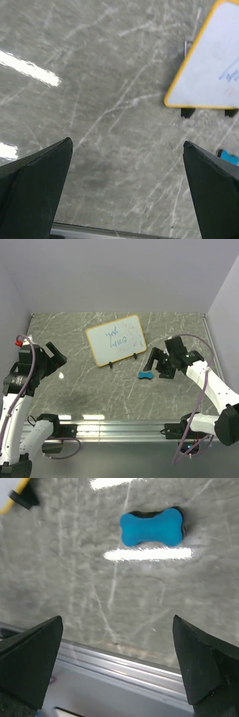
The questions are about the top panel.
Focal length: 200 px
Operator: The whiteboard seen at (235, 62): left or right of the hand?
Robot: Relative to the end effector, the whiteboard seen at (235, 62) falls on the right.
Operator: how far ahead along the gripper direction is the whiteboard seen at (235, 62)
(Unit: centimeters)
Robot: Only counting the approach direction, the whiteboard seen at (235, 62) is forward of the fingertip plane by 24.9 cm.
